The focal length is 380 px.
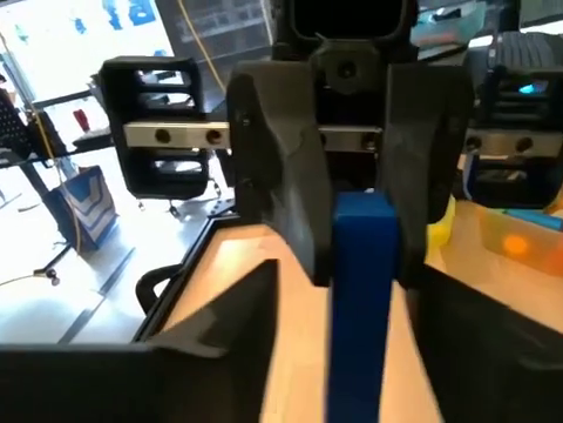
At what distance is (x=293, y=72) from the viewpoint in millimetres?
125

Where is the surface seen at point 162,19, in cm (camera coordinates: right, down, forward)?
(-97.6, -157.7, 316.4)

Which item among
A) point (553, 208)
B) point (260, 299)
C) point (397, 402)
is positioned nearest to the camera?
point (260, 299)

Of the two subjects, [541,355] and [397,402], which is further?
[397,402]

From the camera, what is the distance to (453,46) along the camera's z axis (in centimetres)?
90.9

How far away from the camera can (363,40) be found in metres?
0.154

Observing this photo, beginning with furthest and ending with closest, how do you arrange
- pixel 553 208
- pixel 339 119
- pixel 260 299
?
pixel 553 208
pixel 339 119
pixel 260 299

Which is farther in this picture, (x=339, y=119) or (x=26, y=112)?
(x=26, y=112)

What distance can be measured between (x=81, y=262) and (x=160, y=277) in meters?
2.402

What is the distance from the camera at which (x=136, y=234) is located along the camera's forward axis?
2.854 meters

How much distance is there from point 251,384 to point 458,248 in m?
0.503

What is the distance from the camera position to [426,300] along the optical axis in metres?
0.089

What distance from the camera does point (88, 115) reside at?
2.655 meters

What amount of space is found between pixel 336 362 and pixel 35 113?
93.99 inches

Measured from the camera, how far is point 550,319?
0.382m

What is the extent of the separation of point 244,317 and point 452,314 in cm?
4.2

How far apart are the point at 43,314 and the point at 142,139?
98.83 inches

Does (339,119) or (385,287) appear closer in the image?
(385,287)

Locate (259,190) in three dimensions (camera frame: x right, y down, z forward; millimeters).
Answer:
(-8, -8, 144)

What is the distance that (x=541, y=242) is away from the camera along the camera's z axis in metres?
0.426

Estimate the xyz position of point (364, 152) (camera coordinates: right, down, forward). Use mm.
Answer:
(34, -24, 153)

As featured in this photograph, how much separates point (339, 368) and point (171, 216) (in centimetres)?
298.4

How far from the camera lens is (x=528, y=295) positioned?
0.414 m
